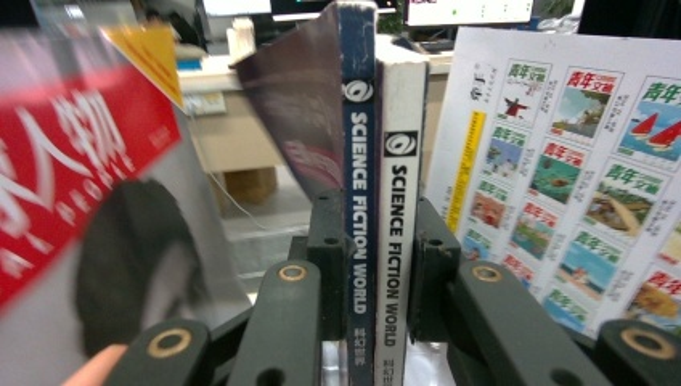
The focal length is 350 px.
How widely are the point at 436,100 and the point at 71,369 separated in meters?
1.545

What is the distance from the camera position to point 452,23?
1.694 meters

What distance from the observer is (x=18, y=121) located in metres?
0.101

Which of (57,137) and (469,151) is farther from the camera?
(469,151)

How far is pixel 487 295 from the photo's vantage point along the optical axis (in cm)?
6.5

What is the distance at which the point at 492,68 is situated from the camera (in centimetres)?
20.3

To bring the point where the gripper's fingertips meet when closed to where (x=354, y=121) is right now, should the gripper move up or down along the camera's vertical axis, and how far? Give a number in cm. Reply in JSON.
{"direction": "up", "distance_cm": 2.2}

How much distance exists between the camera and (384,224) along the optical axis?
0.077 metres

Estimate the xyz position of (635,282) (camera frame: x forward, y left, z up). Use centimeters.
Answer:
(15.3, -13.1, -3.9)

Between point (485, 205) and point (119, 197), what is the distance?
20.2 centimetres

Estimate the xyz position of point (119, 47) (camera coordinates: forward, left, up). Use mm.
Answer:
(158, 100, 67)

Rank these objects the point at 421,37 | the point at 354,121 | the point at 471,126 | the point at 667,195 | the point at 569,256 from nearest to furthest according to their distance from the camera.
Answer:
the point at 354,121, the point at 667,195, the point at 569,256, the point at 471,126, the point at 421,37

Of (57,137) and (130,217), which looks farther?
(130,217)

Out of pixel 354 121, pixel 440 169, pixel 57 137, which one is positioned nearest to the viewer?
pixel 354 121

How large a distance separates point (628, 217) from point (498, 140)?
0.253 feet

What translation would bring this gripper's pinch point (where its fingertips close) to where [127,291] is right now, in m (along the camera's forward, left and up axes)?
(0.024, 0.094, -0.032)

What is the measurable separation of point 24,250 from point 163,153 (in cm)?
9.5

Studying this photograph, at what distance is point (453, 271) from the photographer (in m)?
0.077

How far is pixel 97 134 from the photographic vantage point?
13.4cm

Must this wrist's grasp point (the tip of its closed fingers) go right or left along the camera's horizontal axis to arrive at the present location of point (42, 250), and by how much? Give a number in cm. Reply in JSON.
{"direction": "left", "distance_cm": 9.6}

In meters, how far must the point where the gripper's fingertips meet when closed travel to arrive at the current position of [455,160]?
0.146

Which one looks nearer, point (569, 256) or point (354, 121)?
point (354, 121)

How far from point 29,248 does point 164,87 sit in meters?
0.120

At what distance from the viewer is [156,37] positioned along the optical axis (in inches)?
7.18

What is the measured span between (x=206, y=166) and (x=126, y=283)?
1.449 metres

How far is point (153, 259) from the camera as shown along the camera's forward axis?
6.25 inches

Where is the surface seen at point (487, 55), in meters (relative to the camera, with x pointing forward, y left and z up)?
(0.204, -0.087, 0.081)
